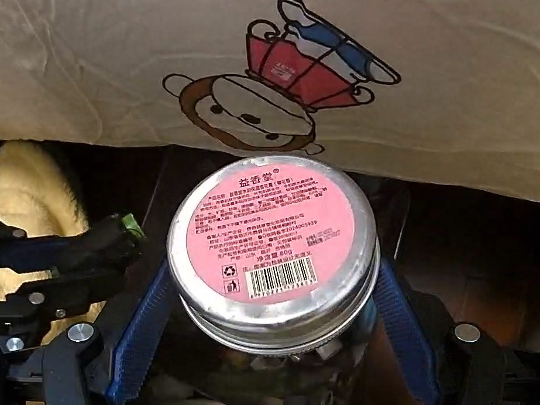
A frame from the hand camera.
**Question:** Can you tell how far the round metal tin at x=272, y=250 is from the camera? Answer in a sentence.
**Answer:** The distance between the lens and the round metal tin at x=272, y=250 is 9.9 cm.

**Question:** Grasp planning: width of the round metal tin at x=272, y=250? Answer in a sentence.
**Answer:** The span of the round metal tin at x=272, y=250 from edge to edge is 6.1 cm.

